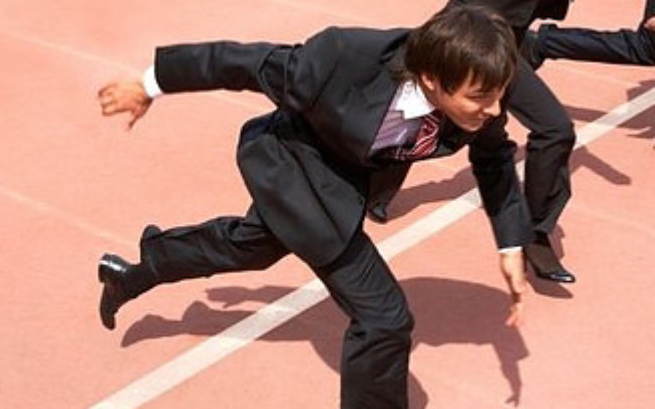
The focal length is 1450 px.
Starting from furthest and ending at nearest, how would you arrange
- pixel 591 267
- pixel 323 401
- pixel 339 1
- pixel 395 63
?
pixel 339 1
pixel 591 267
pixel 323 401
pixel 395 63

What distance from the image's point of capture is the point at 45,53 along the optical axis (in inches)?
364

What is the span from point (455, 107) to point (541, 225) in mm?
2074

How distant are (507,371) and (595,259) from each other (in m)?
1.14

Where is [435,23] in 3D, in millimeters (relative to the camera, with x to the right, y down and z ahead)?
(347, -581, 4643)

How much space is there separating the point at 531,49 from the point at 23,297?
301 centimetres

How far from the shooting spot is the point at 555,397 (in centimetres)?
575

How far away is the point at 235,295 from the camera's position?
6.49 metres

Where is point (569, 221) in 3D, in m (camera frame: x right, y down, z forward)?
(1.21, 0.08, 7.24)

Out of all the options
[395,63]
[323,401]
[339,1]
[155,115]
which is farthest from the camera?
[339,1]

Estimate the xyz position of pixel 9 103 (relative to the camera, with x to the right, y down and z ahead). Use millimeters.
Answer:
(-1855, -590, 8472)

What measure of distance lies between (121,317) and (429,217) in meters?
1.76

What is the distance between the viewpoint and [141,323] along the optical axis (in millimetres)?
6250

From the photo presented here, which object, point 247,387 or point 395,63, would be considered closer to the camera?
point 395,63

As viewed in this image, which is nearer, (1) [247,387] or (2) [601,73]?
(1) [247,387]

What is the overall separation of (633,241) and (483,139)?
2112 mm

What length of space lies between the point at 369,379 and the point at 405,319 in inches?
9.6

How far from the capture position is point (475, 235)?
23.2ft

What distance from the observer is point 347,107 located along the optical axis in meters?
4.82

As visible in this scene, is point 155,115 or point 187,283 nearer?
point 187,283

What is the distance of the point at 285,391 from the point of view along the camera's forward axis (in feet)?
18.9

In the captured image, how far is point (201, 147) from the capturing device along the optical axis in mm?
7948

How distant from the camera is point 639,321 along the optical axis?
6.30 meters
